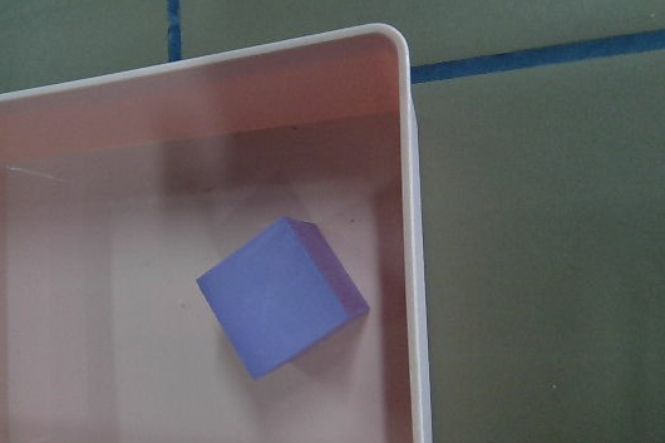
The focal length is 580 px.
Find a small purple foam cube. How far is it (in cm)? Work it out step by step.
Pixel: (281, 294)
Edge pixels: (248, 243), (311, 344)
Size in pixels = sqrt((311 - 248)^2 + (344 - 243)^2) = 119 px
Actual size ≈ 6.0 cm
Distance from the camera = focal length * actual size / size in pixels = 580 * 6.0 / 119 = 29.2 cm
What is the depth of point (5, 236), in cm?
43.6
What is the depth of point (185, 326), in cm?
38.0
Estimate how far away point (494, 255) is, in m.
0.32
